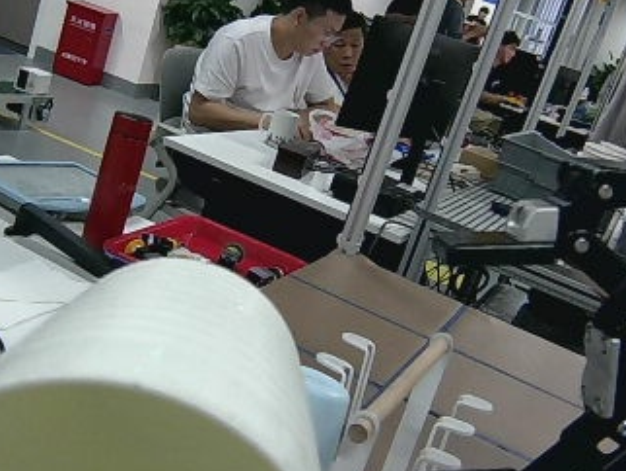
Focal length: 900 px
sensor-to-point at (205, 108) distance (feet): 9.8
viewer distance to the point at (92, 213) (feet): 4.6
the point at (350, 429) depth from viewpoint (feet): 2.0
the point at (389, 100) distance from viewpoint (feet): 4.9
camera range to the point at (129, 351) (feet): 0.5
the point at (205, 108) to the point at (350, 429) straight line (feet): 8.1
nearer to lens (the point at (471, 345) / the point at (310, 197)): point at (471, 345)
dist the point at (92, 213) to the point at (471, 345) (feet): 2.0
